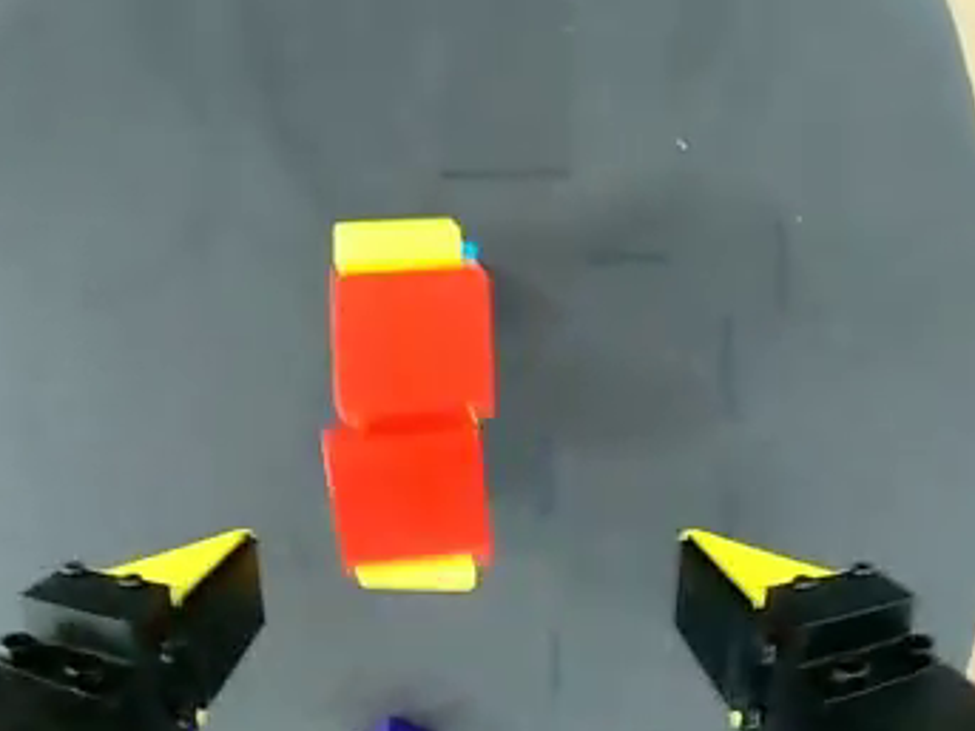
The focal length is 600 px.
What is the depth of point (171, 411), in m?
0.221
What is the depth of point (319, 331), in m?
0.227
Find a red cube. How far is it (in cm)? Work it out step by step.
Position in the image: (405, 484)
Edges: (332, 499), (485, 489)
Size in the image = sqrt((485 - 332)^2 + (499 - 489)^2) = 153 px
Physical size ≈ 3.0 cm
Distance from the camera = focal length * physical size / size in the image = 600 * 3.0 / 153 = 11.8 cm
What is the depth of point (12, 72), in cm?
21.4
